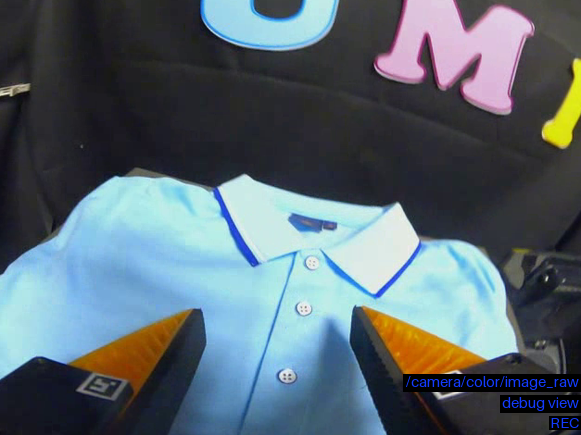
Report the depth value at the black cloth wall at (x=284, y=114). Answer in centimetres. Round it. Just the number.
61
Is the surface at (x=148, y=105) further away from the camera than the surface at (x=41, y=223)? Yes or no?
No
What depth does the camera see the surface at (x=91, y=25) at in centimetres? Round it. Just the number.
45
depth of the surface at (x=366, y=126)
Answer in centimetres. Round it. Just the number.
61
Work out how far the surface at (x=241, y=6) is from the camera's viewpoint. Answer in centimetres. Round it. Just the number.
45
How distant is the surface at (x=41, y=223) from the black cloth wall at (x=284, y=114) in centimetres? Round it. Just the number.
86
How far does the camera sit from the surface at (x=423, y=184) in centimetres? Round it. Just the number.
68
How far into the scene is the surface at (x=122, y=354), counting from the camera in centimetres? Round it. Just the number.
9
